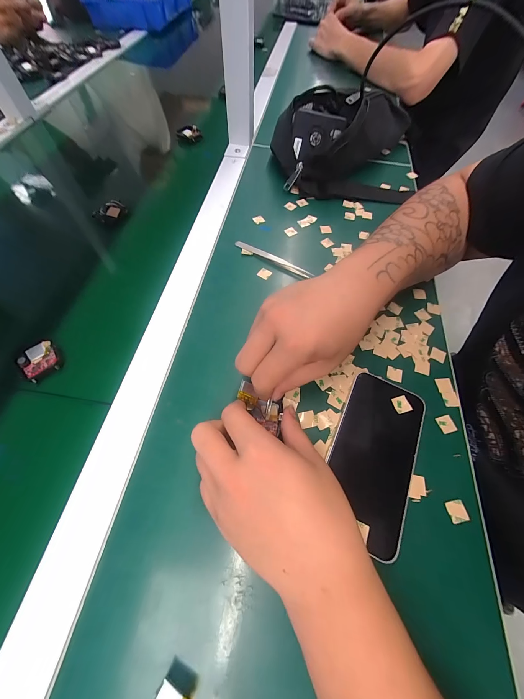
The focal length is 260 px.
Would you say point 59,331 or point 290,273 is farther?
point 59,331

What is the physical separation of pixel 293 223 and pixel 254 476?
0.35m

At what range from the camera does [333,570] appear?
14.2cm

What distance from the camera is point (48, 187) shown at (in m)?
0.67

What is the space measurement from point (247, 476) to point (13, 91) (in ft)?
2.67

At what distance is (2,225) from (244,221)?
0.81 metres

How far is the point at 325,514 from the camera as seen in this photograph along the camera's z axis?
0.15m

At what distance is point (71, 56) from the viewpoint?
698mm

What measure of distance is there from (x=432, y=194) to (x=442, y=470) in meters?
0.28

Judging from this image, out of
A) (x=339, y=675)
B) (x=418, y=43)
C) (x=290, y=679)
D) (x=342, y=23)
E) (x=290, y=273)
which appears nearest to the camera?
(x=339, y=675)

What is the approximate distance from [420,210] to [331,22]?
907 mm

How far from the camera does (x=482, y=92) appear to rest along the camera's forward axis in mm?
718

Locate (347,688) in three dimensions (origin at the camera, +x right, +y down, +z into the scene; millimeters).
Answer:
(43, 168, 129)

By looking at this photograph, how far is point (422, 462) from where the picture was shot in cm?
23.7

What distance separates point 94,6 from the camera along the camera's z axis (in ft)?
2.80

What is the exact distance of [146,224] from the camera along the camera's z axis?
2.528ft

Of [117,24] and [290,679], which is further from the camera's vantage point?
[117,24]

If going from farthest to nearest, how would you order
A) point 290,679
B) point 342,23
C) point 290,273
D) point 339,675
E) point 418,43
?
1. point 418,43
2. point 342,23
3. point 290,273
4. point 290,679
5. point 339,675

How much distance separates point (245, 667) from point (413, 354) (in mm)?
295

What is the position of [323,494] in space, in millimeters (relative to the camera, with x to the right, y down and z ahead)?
(39, 92, 165)

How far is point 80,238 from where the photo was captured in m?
0.84

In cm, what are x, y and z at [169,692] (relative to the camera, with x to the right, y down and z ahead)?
(-5.5, 20.3, 15.4)

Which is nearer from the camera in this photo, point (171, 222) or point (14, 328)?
point (171, 222)
